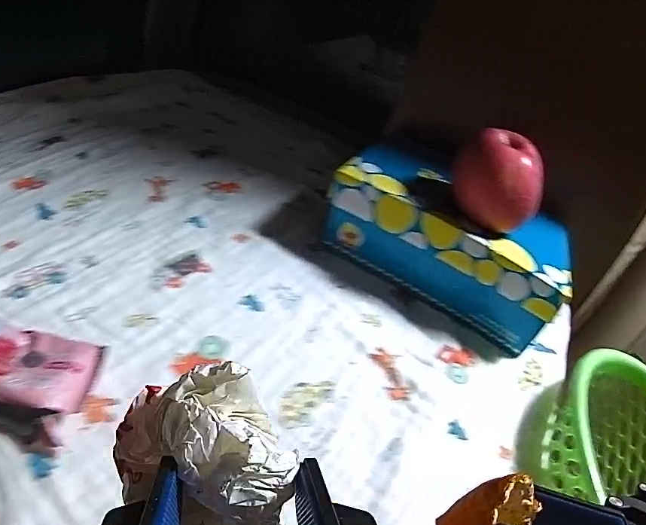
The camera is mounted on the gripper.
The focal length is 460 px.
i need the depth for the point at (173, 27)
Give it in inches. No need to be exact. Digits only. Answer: 29
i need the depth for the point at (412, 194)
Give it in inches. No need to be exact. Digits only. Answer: 16
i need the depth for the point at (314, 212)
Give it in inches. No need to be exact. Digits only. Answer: 19
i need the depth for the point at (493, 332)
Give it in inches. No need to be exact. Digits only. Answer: 16
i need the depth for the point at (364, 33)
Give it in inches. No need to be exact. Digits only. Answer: 25
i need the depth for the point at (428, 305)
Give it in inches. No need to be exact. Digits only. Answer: 17
